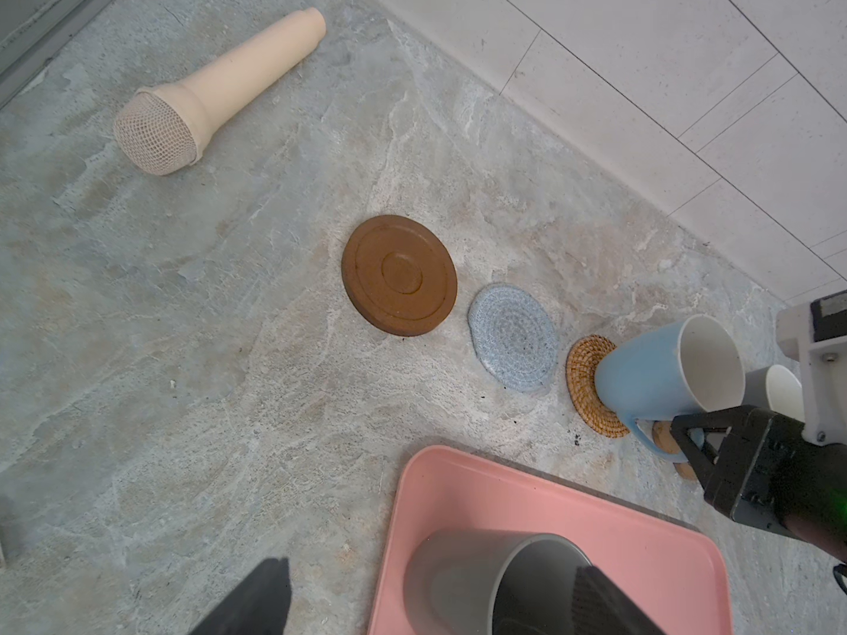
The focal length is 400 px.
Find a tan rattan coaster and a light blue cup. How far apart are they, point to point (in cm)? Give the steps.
Tan rattan coaster: at (582, 378), depth ≈ 41.8 cm
Light blue cup: at (658, 372), depth ≈ 34.1 cm
Difference across the image ≈ 3.8 cm
Depth difference = 41.8 − 34.1 = 7.7 cm
Straight-line distance = √(difference across the image² + depth difference²) = √(3.8² + 7.7²) = 8.6 cm
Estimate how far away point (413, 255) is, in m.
0.365
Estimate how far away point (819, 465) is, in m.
0.233
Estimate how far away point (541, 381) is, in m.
0.392
